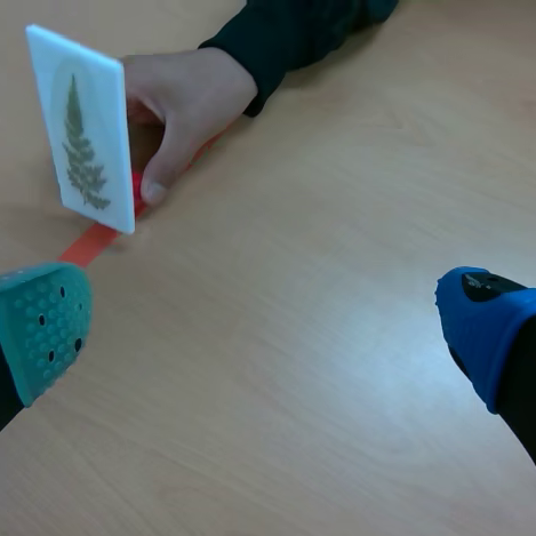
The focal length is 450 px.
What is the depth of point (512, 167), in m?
0.396
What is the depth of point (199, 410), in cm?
27.6
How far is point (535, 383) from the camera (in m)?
0.085
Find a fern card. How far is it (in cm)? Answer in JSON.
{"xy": [79, 80], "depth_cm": 23.5}
